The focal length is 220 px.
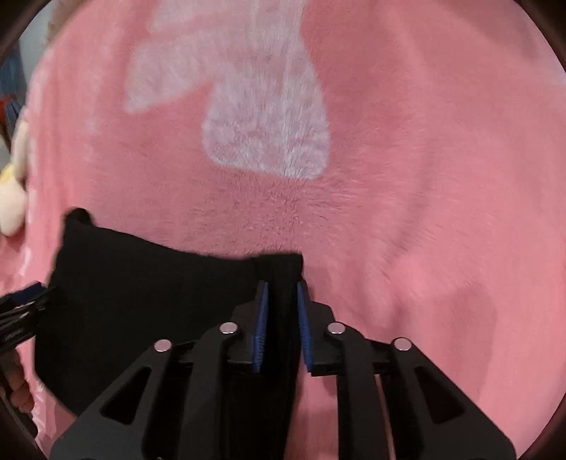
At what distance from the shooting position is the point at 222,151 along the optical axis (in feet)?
0.605

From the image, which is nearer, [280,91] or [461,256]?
[461,256]

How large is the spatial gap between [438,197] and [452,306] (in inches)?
3.26

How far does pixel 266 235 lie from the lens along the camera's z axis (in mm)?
173

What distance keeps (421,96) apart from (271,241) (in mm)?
182

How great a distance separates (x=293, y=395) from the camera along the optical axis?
10.5cm

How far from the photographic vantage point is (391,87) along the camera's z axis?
137mm

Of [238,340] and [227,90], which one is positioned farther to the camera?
[227,90]

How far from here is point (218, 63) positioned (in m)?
0.164

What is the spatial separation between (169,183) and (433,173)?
23.6 cm

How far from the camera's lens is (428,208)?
13.8 centimetres

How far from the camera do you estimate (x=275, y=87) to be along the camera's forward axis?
0.164 m

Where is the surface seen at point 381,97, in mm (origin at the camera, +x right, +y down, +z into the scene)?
(81, -109, 141)

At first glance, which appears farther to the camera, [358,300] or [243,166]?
[243,166]

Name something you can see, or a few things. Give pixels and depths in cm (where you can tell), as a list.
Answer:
- pink blanket [407,195]: 14.3 cm
- pants [142,283]
- plush toy [12,198]

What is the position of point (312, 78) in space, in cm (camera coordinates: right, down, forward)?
(2.5, -13.1, 15.3)

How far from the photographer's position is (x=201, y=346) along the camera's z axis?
0.068m

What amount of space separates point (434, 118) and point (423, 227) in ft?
0.314
